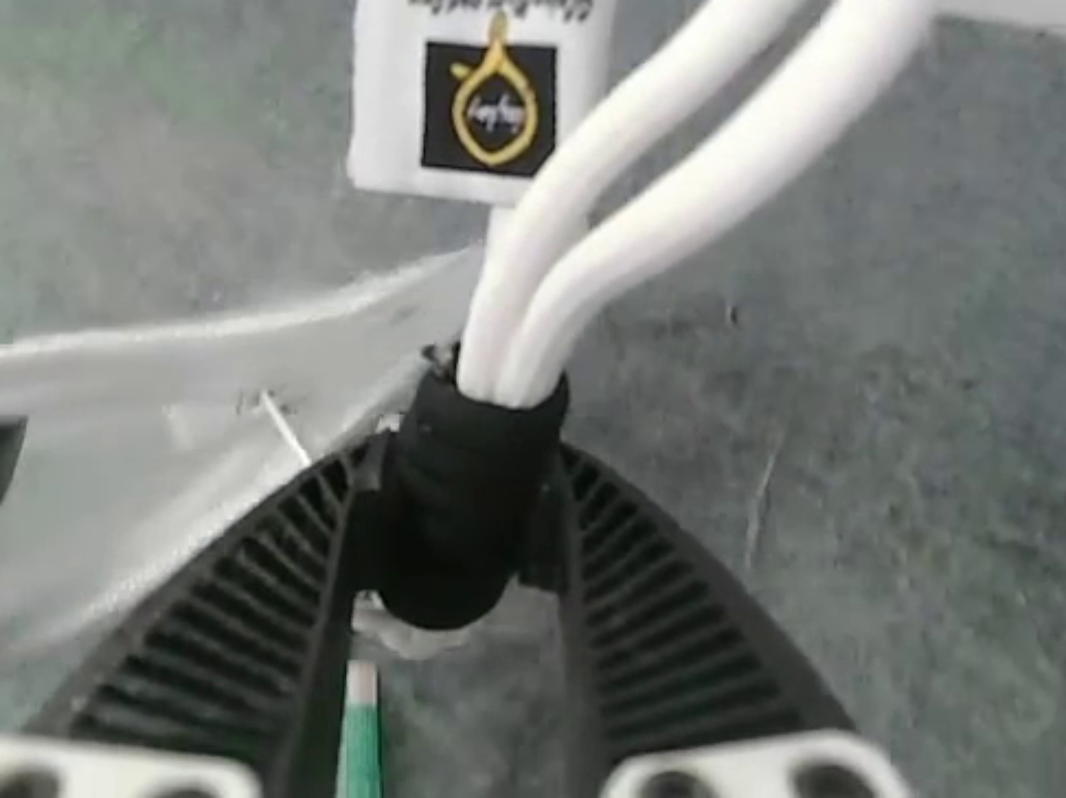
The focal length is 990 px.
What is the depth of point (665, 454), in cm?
34.6
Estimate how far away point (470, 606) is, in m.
0.126
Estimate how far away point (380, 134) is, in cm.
11.3
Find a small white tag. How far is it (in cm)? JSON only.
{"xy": [483, 31], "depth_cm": 10.6}
